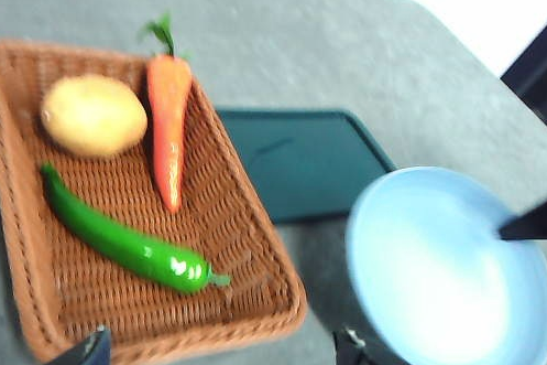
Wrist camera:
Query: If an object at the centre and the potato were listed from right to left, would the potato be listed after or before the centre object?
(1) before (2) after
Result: 2
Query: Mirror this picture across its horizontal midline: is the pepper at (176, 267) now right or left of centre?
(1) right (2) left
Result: 2
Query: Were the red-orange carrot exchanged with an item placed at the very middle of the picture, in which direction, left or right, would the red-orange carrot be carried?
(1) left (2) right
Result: 2
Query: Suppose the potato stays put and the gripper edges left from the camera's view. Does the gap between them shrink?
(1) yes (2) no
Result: 1
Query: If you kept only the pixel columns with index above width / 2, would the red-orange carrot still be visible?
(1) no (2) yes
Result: 1
